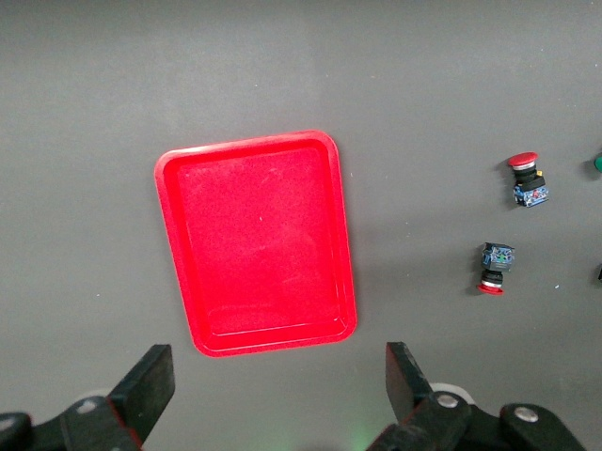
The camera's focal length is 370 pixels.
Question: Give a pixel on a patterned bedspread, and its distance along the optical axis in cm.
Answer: The camera can't see the patterned bedspread from here.

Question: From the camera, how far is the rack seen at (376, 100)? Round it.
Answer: I don't see any rack in this image.

Question: Find a red tray. Give the pixel, then the depth in cm.
Answer: (260, 243), 57 cm

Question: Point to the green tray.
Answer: The camera can't see the green tray from here.

